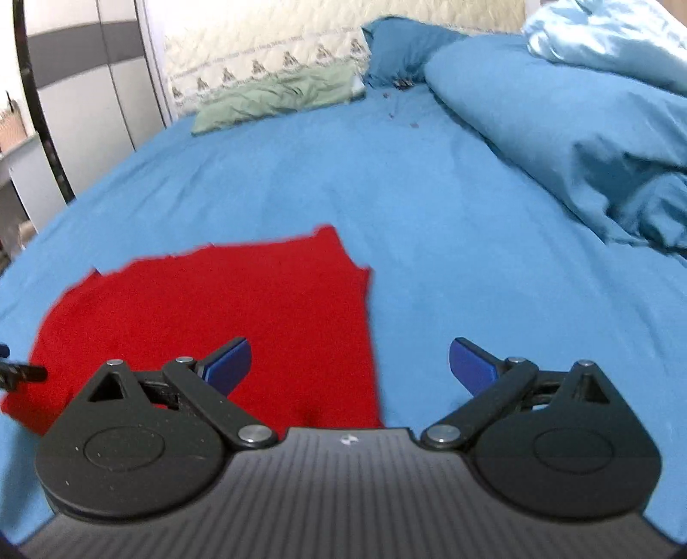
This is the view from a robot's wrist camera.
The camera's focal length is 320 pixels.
Q1. Taking depth into account, what's the distance between the point at (311, 218) and the point at (325, 341) in m? Format: JSON
A1. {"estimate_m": 0.227}

Q2. Which one is more distant from the lens: the crumpled green pillow at (275, 101) or the bunched blue duvet at (558, 121)? Format: JSON
A2. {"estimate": "crumpled green pillow"}

Q3. How far is the bunched blue duvet at (558, 121) located from the crumpled green pillow at (275, 101) in m? Format: JSON
A3. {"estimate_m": 0.933}

Q4. Which is at less depth: the point at (426, 222) or the point at (295, 405)? Format: JSON
A4. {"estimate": "point at (295, 405)"}

Q5. Depth reading at the point at (308, 50) in m? Format: JSON
A5. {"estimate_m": 1.134}

Q6. Find the depth of the point at (213, 78). In m, please. Format: JSON
A6. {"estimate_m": 1.176}

Q7. The point at (213, 78) and the point at (426, 222): distance in m? Format: JSON
A7. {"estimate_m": 1.358}

